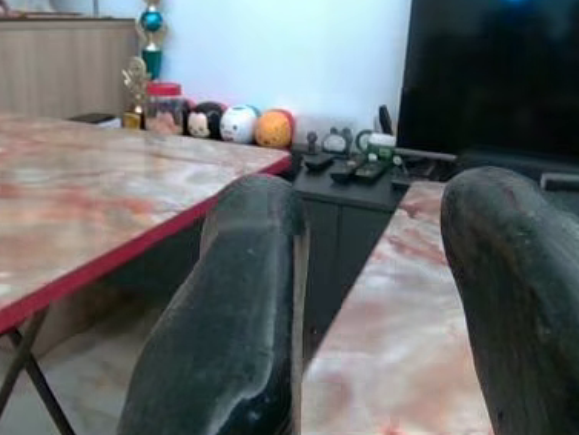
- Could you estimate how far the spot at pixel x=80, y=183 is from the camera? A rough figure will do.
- 31 inches
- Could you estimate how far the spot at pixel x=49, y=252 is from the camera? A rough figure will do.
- 22 inches
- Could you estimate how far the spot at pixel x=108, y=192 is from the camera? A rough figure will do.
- 30 inches
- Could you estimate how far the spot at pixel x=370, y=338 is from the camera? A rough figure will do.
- 18 inches
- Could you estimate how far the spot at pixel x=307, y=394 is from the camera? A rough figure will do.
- 15 inches
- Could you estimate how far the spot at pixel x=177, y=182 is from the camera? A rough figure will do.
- 32 inches
